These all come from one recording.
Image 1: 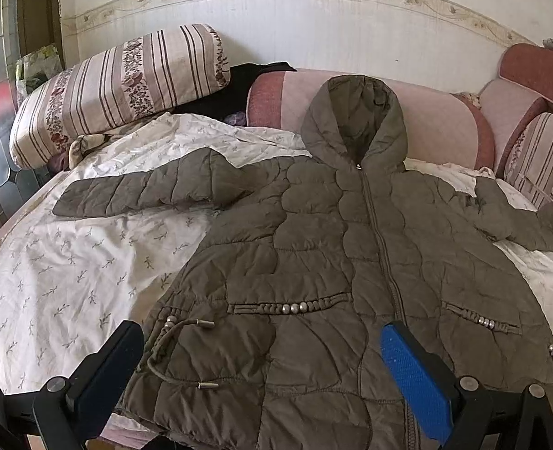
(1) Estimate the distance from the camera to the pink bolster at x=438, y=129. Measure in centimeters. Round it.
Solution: ~71 centimeters
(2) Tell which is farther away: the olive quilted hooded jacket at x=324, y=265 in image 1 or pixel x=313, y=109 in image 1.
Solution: pixel x=313, y=109 in image 1
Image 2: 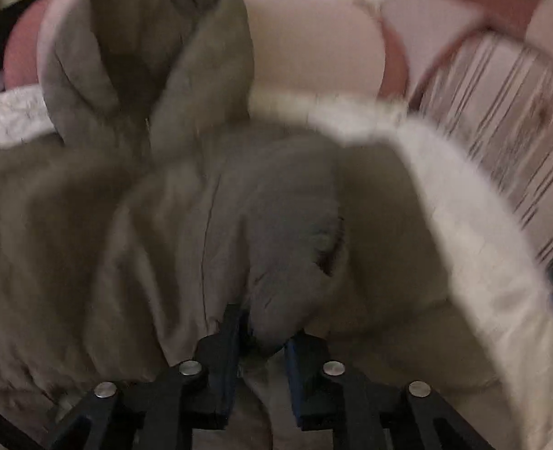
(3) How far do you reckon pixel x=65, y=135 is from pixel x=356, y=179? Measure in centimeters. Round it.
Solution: ~31 centimeters
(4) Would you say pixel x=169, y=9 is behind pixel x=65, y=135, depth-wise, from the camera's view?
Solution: yes
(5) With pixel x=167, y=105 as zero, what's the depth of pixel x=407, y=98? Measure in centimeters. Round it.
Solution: ~30 centimeters
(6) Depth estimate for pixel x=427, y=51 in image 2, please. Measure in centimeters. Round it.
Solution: ~50 centimeters
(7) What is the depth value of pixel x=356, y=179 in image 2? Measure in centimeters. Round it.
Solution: ~25 centimeters
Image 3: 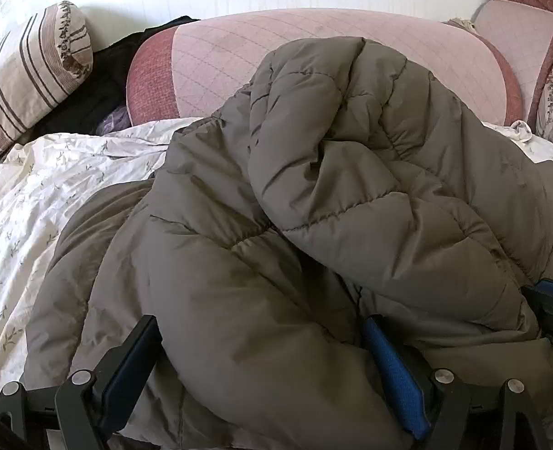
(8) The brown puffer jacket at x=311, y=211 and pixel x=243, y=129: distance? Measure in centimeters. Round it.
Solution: ~6 centimeters
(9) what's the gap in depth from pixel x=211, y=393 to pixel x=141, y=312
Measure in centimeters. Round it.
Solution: ~3 centimeters
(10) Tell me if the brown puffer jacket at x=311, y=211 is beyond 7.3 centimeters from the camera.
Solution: yes
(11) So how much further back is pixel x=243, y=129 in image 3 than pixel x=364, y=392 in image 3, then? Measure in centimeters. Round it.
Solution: ~6 centimeters
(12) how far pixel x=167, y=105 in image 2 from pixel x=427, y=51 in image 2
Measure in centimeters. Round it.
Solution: ~60 centimeters
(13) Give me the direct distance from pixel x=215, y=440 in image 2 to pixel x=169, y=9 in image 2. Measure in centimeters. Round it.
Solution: ~48 centimeters
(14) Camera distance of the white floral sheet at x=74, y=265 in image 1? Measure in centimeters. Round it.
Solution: ~35 centimeters
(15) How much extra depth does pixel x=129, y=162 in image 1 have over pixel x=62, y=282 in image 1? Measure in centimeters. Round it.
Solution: ~32 centimeters
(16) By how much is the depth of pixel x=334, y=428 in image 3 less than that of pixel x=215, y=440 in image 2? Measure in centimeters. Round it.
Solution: 6 centimeters
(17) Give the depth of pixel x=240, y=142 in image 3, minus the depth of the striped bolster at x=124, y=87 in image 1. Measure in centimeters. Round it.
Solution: -51 centimeters
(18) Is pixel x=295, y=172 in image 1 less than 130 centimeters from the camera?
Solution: yes
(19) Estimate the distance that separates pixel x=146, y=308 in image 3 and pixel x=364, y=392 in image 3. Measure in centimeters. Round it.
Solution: ~9 centimeters
